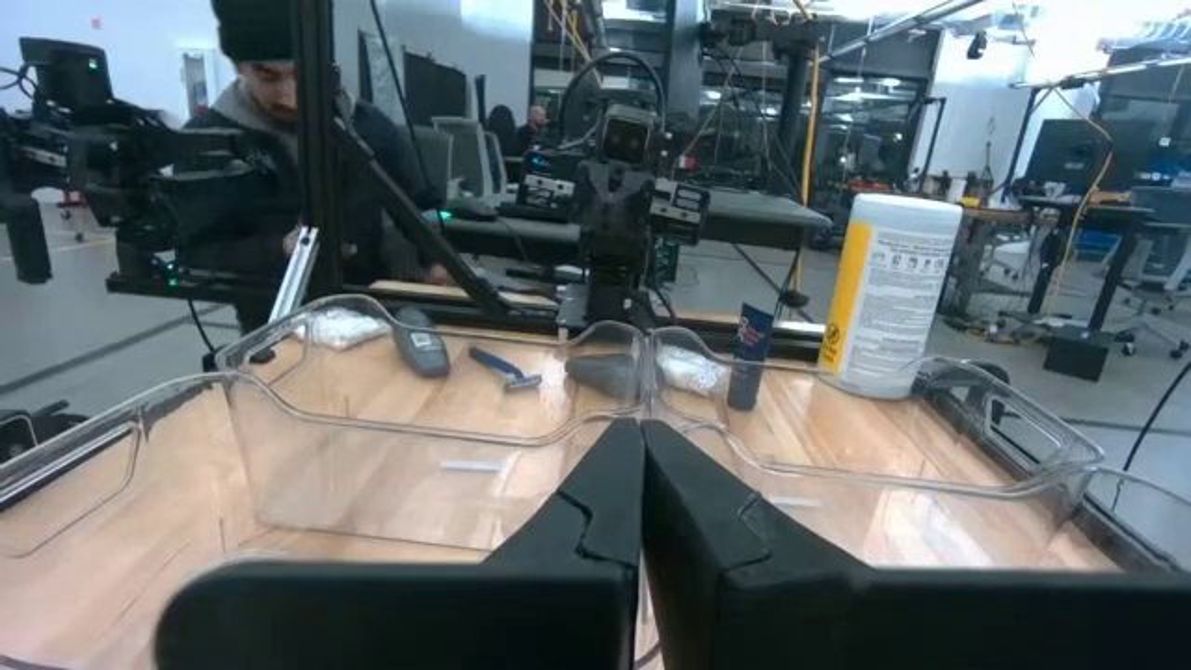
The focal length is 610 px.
<question>Along its longest axis, how long is the yellow-and-white cylinder? I need it in m.</question>
<answer>0.214 m</answer>
<question>How far away from the viewer does the yellow-and-white cylinder sit? I need it in m.</question>
<answer>0.612 m</answer>
